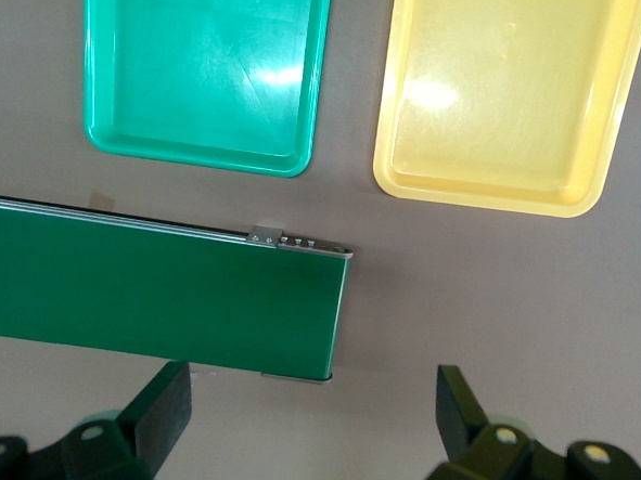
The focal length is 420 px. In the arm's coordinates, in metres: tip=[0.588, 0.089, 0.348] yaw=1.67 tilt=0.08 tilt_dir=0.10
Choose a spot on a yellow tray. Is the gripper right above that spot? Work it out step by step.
Yellow tray: pixel (514, 52)
Going straight down, the gripper lands at: (333, 214)
Error right in the picture ≈ 0.205 m
Error up in the picture ≈ 0.183 m
Picture right, in the arm's axes = (cos(yaw), sin(yaw)) = (cos(1.67), sin(1.67)) = (-0.099, 0.995)
Picture up, in the arm's axes = (-sin(yaw), cos(yaw)) = (-0.995, -0.099)
Move = error right × picture right + error up × picture up = 0.205 × (-0.099, 0.995) + 0.183 × (-0.995, -0.099) = (-0.202, 0.186) m
Goal = tip + move = (0.588, 0.089) + (-0.202, 0.186) = (0.386, 0.275) m
Distance to move = √((-0.202)² + 0.186²) = 0.275 m
Lined up (within 0.02 m)? 0.275 ≥ 0.02, so no
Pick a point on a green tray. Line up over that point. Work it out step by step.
Green tray: pixel (204, 49)
Going straight down, the gripper lands at: (333, 214)
Error right in the picture ≈ -0.141 m
Error up in the picture ≈ 0.190 m
Picture right, in the arm's axes = (cos(yaw), sin(yaw)) = (cos(1.67), sin(1.67)) = (-0.099, 0.995)
Picture up, in the arm's axes = (-sin(yaw), cos(yaw)) = (-0.995, -0.099)
Move = error right × picture right + error up × picture up = -0.141 × (-0.099, 0.995) + 0.190 × (-0.995, -0.099) = (-0.175, -0.159) m
Goal = tip + move = (0.588, 0.089) + (-0.175, -0.159) = (0.413, -0.070) m
Distance to move = √((-0.175)² + (-0.159)²) = 0.236 m
Lined up to begin with (within 0.02 m)? 0.236 ≥ 0.02, so no
